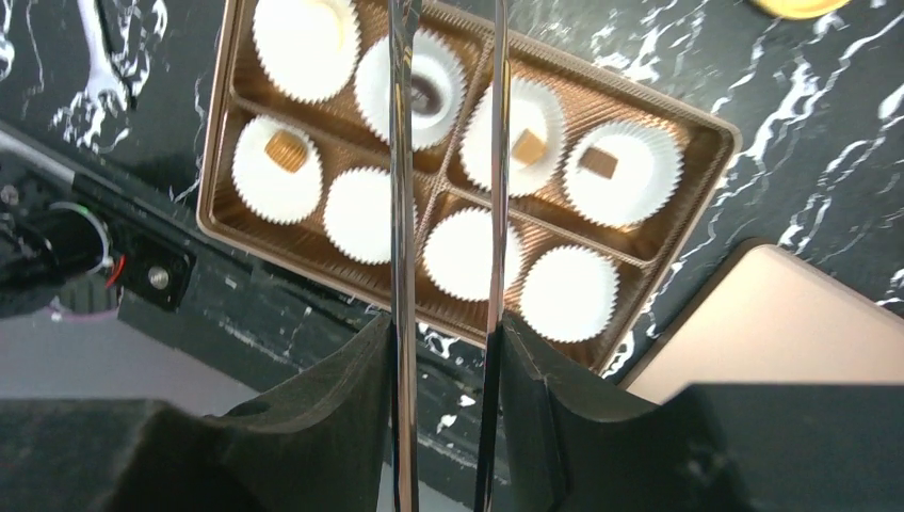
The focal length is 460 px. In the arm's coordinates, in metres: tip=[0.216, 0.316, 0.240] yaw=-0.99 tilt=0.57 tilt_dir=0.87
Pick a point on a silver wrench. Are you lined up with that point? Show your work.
Silver wrench: at (105, 90)
Going straight down, the gripper lands at: (494, 202)
Gap right in the picture ≈ -0.322 m
Gap up in the picture ≈ 0.078 m
Picture right, in the arm's axes = (cos(yaw), sin(yaw)) = (cos(-0.99), sin(-0.99)) = (0.549, -0.836)
Picture up, in the arm's axes = (-sin(yaw), cos(yaw)) = (0.836, 0.549)
Move = gap right × picture right + gap up × picture up = -0.322 × (0.549, -0.836) + 0.078 × (0.836, 0.549) = (-0.112, 0.312) m
Goal = tip + move = (0.216, 0.316) + (-0.112, 0.312) = (0.104, 0.628) m
Distance to move = √((-0.112)² + 0.312²) = 0.331 m
Lined up (within 0.02 m)? 0.331 ≥ 0.02, so no
